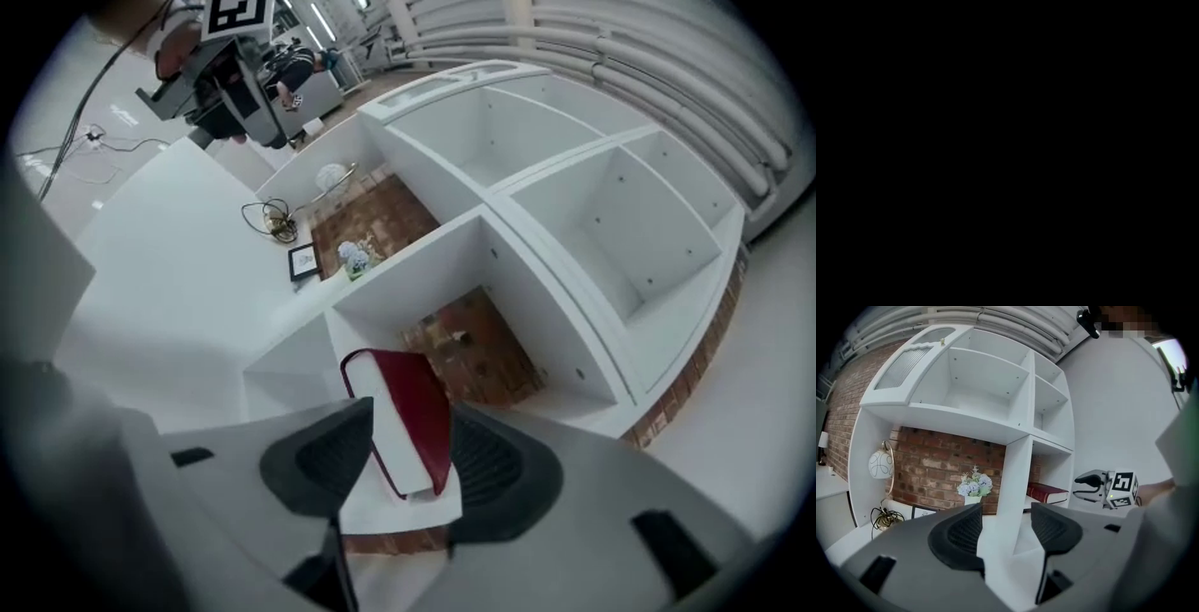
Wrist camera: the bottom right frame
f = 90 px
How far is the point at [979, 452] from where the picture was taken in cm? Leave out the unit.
53.5
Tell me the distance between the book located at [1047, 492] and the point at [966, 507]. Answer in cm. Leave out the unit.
31.8
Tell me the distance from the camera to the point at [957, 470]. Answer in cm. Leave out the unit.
48.6
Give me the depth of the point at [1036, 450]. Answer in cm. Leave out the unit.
47.7
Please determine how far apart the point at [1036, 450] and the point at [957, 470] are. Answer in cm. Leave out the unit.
46.0
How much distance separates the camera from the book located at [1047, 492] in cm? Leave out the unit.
31.7
